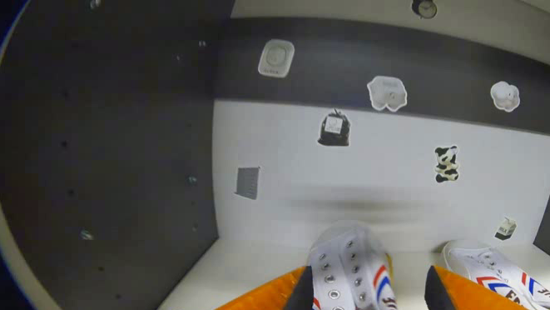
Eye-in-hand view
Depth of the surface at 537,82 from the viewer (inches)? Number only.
8.0
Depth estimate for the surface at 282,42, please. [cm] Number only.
28.1
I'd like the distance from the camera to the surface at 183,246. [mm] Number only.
266
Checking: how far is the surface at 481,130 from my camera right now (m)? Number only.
0.242
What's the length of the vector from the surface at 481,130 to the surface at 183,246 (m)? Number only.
0.375
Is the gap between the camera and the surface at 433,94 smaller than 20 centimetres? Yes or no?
no
